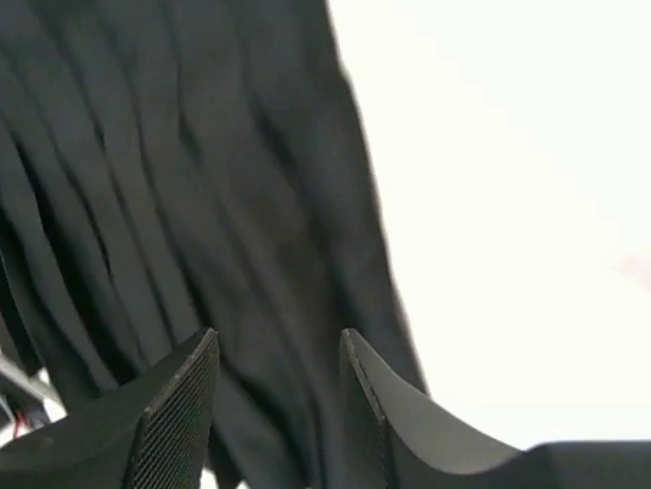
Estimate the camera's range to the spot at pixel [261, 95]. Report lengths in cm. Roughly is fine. 23 cm
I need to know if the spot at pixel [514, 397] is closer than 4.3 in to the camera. Nope
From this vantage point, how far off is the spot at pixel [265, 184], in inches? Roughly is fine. 10 in
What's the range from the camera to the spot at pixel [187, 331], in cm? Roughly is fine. 31 cm
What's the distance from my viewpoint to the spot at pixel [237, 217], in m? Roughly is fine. 0.26 m
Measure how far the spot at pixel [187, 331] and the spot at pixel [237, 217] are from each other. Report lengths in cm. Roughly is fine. 9 cm
